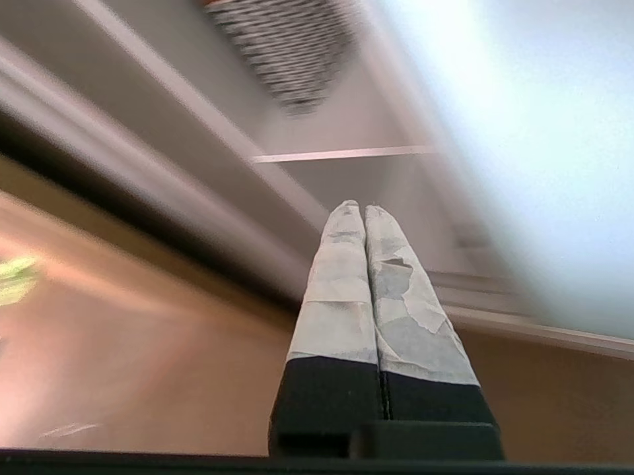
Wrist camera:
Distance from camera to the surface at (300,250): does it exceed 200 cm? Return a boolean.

false

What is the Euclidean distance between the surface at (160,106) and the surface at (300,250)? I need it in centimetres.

36.1 cm

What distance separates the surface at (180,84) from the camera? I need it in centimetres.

60.1 cm

